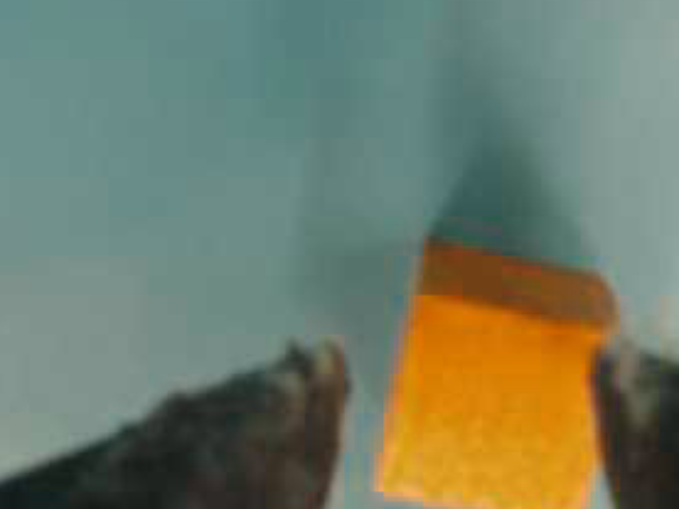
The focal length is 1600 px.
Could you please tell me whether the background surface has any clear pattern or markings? The background surface looks plain, with soft shadows but no clear pattern or markings.
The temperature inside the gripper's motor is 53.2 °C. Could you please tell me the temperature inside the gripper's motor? 53.2 °C
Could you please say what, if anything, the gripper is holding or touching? An orange block sits between the jaws, but there is a gap on the left, so it isn't firmly gripped, and it's unclear whether the right jaw is touching it.
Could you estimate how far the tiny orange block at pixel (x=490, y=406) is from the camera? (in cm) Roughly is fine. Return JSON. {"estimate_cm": 18}
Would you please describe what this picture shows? A blurry close-up shows an orange block on a plain blue-grey surface, with two dark gripper jaws reaching in on either side of it.
